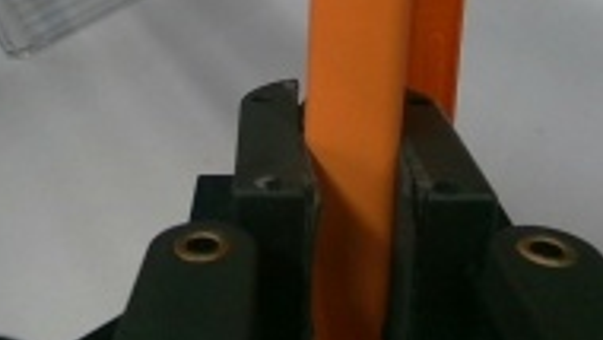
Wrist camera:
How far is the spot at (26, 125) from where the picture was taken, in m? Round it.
0.25

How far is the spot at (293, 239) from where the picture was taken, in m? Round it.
0.08

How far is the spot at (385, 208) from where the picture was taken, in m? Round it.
0.08

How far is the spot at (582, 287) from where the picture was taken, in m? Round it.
0.07

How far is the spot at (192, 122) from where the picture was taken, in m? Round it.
0.24

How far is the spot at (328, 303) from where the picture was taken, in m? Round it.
0.09

